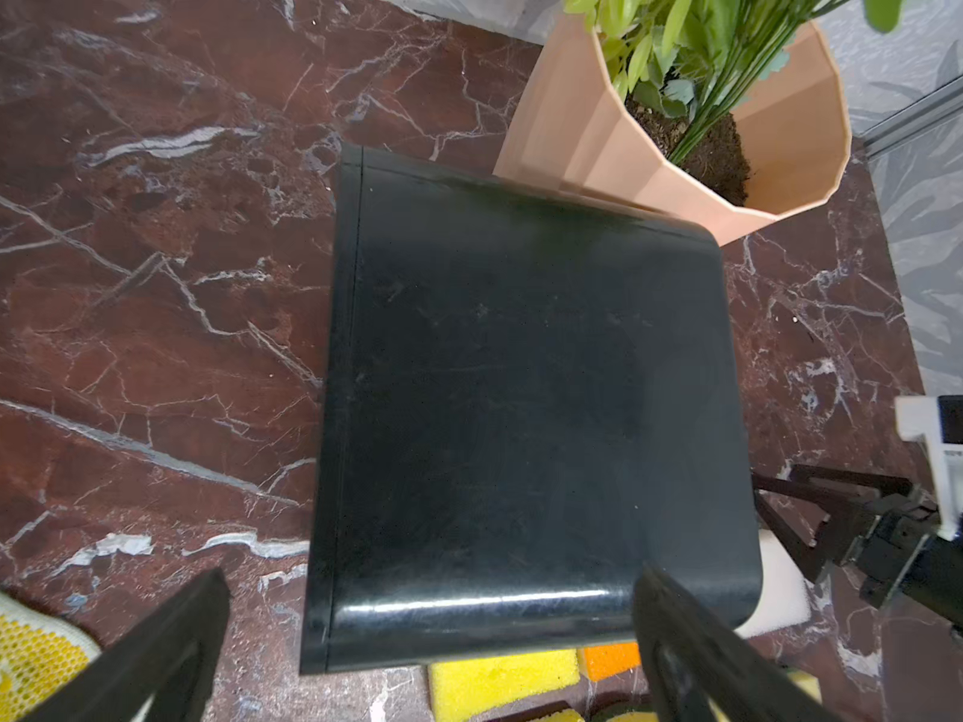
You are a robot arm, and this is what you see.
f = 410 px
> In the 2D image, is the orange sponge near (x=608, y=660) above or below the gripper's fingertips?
below
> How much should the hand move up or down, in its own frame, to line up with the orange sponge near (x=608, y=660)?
down 10.1in
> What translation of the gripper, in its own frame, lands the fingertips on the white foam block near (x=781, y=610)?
right 12.5in, down 10.4in and forward 6.5in
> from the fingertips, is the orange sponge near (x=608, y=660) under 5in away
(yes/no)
no
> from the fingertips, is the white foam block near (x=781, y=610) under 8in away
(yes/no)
no
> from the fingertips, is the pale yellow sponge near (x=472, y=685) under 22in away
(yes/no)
yes
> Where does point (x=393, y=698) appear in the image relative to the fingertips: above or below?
below
